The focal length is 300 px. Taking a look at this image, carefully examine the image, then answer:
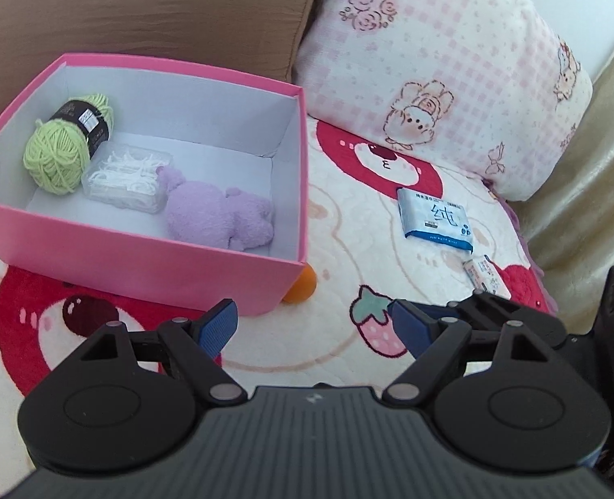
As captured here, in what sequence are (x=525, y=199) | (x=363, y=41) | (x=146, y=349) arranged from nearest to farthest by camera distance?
(x=146, y=349)
(x=363, y=41)
(x=525, y=199)

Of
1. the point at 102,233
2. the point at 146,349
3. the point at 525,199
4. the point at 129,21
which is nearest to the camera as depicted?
the point at 146,349

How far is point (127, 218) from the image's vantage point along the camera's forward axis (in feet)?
0.83

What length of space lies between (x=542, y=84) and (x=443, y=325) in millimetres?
562

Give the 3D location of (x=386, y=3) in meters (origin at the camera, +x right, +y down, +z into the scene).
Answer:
(0.102, -0.315, 0.284)

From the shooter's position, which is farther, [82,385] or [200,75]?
[200,75]

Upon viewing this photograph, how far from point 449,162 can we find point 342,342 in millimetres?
401

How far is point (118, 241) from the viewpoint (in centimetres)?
14.8

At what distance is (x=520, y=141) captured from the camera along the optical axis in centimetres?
45.9

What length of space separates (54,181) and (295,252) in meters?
0.24

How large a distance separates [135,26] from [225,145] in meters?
0.19

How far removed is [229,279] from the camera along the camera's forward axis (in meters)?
0.19

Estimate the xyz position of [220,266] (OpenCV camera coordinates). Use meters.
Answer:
(-0.051, 0.010, 0.173)

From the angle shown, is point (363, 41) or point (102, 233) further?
point (363, 41)

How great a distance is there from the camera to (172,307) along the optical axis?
0.770ft

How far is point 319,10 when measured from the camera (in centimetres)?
32.1

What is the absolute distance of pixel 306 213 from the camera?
0.645 feet

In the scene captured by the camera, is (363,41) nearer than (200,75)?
No

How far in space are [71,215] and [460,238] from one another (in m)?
0.47

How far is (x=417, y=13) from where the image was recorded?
0.958ft

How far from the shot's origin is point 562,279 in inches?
22.75

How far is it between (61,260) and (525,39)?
25.85 inches

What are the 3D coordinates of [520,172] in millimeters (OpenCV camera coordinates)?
(456, -158, 514)
